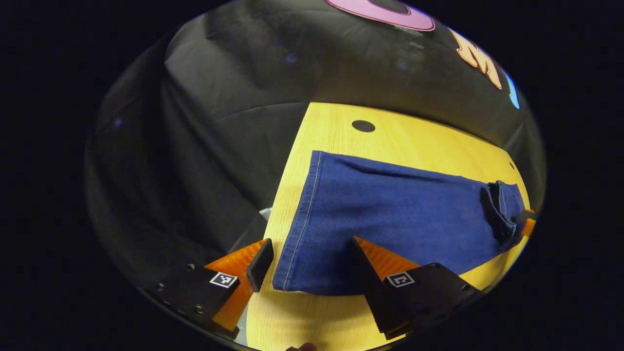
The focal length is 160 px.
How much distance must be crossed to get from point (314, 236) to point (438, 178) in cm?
21.9

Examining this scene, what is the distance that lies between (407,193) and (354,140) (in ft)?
0.48

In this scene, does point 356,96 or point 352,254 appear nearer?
point 352,254

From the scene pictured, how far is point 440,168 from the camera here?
221 millimetres

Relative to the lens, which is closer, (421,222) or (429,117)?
(421,222)

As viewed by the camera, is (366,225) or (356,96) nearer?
(366,225)

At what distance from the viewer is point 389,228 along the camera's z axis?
152mm

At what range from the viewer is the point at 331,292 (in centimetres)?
10.5

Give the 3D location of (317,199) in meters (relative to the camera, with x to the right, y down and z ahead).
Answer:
(0.006, 0.029, 0.182)

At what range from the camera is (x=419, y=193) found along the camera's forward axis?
0.18m

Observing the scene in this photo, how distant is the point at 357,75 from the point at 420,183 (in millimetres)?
305

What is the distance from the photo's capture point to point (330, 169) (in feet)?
0.70

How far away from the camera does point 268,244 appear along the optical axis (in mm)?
125

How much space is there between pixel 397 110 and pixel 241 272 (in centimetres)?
49.5

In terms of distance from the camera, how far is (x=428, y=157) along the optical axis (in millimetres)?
241

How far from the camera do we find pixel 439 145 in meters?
0.27

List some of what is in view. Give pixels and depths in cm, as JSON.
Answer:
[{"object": "yellow wooden table", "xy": [341, 131], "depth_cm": 29.2}]

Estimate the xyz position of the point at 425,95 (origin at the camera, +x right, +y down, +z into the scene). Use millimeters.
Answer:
(302, -249, 275)
